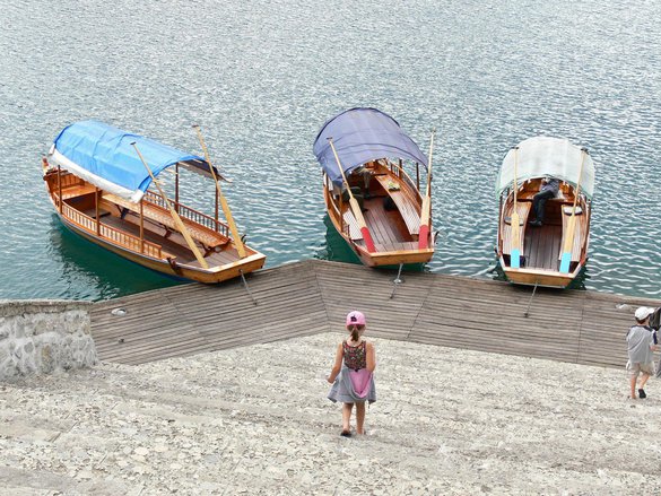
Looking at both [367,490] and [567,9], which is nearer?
[367,490]

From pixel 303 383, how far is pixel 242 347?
15.9 feet

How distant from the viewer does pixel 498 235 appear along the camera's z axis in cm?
2768

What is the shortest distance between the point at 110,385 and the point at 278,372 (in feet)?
13.0

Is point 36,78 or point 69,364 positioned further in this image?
point 36,78

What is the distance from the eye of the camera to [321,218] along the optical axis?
108 ft

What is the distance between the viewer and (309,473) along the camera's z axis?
1042 cm

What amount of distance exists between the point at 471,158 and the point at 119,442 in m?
28.5

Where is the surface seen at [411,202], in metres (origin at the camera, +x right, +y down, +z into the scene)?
(2.51, -1.39, 29.99)

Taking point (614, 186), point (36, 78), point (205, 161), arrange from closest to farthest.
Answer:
point (205, 161), point (614, 186), point (36, 78)

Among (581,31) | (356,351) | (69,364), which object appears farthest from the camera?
(581,31)

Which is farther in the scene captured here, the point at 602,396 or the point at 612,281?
the point at 612,281

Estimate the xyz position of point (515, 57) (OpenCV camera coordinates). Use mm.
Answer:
(9594, -9887, 50388)

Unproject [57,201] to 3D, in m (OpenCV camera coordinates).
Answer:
(-8.68, -1.47, 30.98)

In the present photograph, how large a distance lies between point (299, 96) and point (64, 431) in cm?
3430

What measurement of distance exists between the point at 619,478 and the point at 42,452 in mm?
6357

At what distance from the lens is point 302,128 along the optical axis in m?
40.6

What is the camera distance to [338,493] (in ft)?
32.9

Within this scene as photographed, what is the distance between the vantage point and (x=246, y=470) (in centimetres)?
1039

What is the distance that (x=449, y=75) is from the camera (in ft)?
156

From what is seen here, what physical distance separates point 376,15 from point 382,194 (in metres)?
29.0

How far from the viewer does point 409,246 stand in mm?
27520

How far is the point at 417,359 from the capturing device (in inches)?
776
